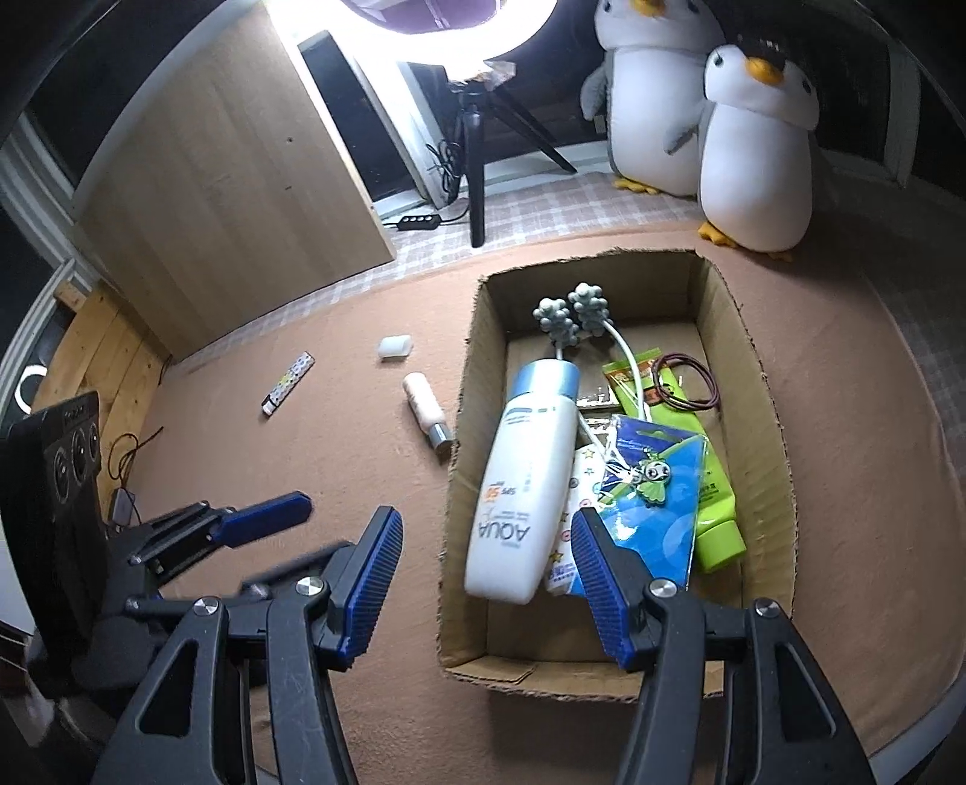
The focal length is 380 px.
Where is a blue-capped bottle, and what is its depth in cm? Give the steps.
Position in the image: (531, 456)
Endpoints: (485, 471), (567, 488)
Apparent size = sqrt((567 - 485)^2 + (488 - 471)^2) = 84 px
Real size: about 4.4 cm
Distance from the camera = focal length * real size / apparent size = 380 * 4.4 / 84 = 19.9 cm
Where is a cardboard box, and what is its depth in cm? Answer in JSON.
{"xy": [669, 301], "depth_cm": 24.9}
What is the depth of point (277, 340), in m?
0.437
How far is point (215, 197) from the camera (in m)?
0.334
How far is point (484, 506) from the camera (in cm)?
18.7
